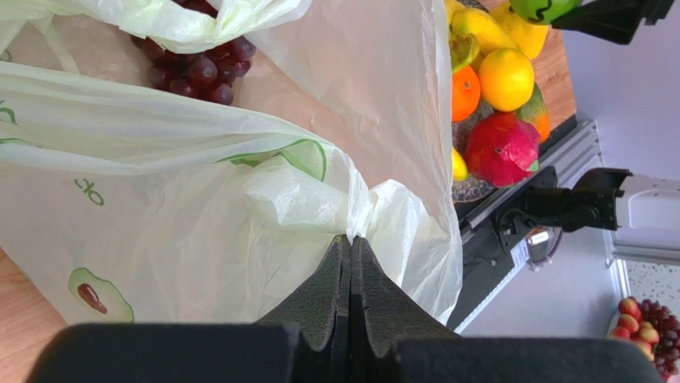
the surface at (648, 333) vs the surface at (18, 348) farther: The surface at (648, 333)
nearest to cam (the surface at (17, 281)|the surface at (161, 353)): The surface at (161, 353)
depth at the surface at (646, 210): 536 mm
3D distance between the surface at (505, 126) and the surface at (646, 210): 224 mm
the surface at (505, 126) or the surface at (645, 83) in front: The surface at (505, 126)
